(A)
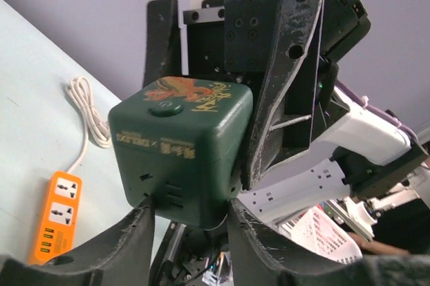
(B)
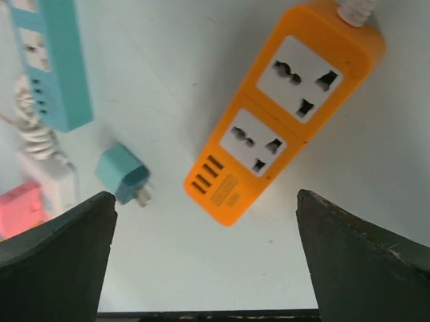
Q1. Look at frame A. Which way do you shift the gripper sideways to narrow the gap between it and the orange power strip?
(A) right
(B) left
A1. (B)

